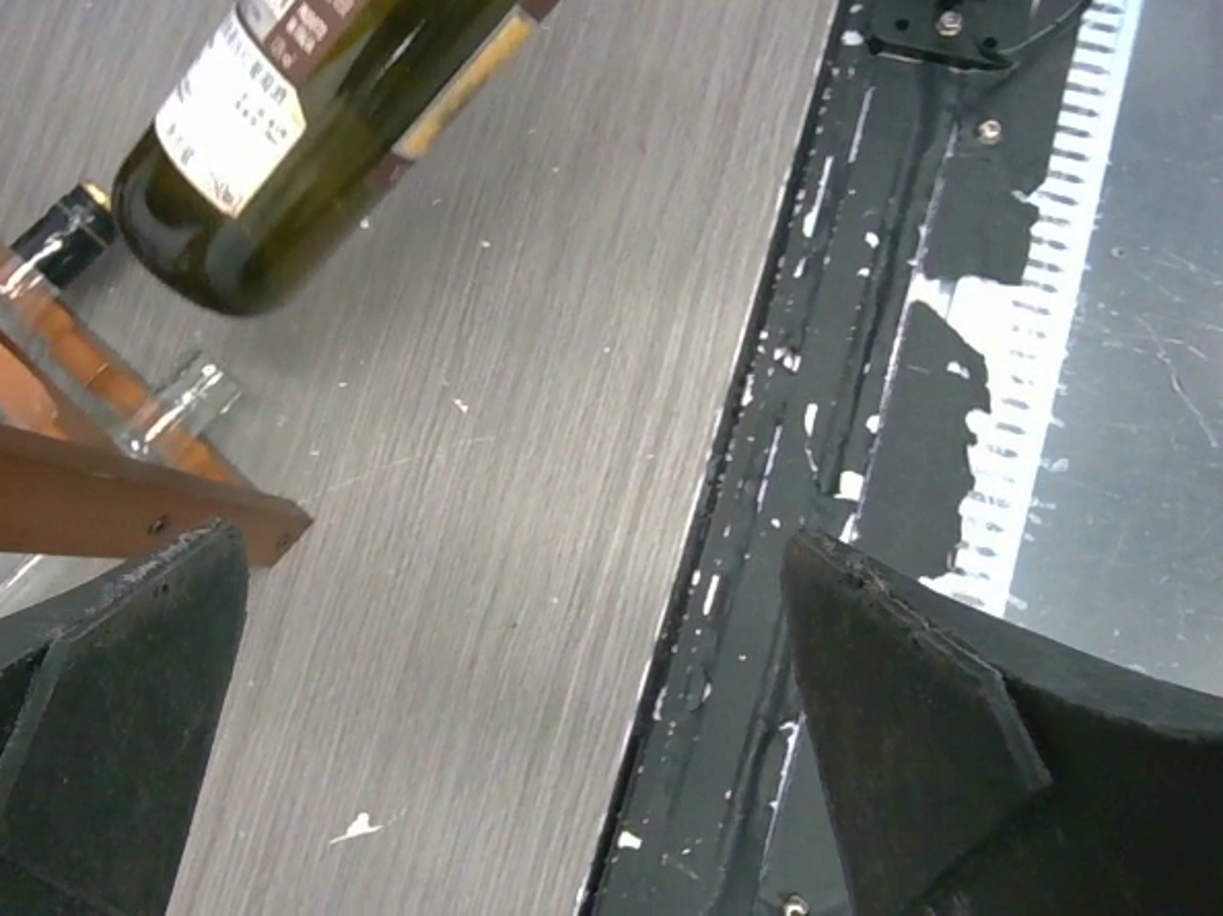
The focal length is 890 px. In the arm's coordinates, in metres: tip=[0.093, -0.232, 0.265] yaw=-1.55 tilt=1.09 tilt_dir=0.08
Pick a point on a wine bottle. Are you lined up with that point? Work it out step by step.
Wine bottle: at (381, 19)
Going straight down, the gripper lands at: (583, 588)
Gap right in the image ≈ -0.048 m
Gap up in the image ≈ 0.158 m
Image right, in the arm's axes = (cos(yaw), sin(yaw)) = (cos(-1.55), sin(-1.55)) = (0.021, -1.000)
Image up, in the arm's axes = (-sin(yaw), cos(yaw)) = (1.000, 0.021)
Move = gap right × image right + gap up × image up = -0.048 × (0.021, -1.000) + 0.158 × (1.000, 0.021) = (0.157, 0.051) m
Target = tip + move = (0.093, -0.232) + (0.157, 0.051) = (0.250, -0.181) m
Distance to move = √(0.157² + 0.051²) = 0.165 m
Lined up (within 0.02 m)? 0.165 ≥ 0.02, so no
